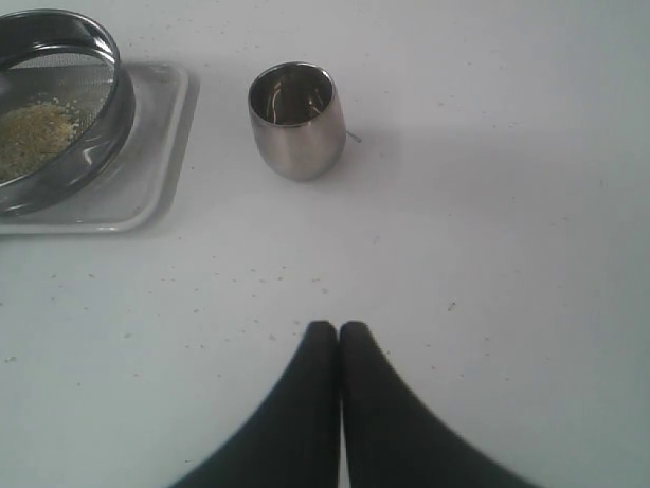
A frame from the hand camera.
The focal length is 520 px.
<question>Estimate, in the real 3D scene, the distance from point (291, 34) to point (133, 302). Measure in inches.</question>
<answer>Roughly 13 in.</answer>
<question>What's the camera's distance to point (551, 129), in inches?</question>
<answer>Close to 18 in.</answer>
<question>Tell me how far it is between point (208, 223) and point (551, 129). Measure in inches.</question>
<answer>Estimated: 12 in.</answer>
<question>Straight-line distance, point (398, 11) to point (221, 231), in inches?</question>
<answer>Just about 12 in.</answer>
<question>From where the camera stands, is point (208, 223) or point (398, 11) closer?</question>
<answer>Point (208, 223) sits closer.</answer>
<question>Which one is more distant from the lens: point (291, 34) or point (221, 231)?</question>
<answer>Point (291, 34) is deeper.</answer>
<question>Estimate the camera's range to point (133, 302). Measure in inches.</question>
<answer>Somewhere near 16 in.</answer>
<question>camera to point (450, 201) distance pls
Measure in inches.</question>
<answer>Its depth is about 17 in.</answer>
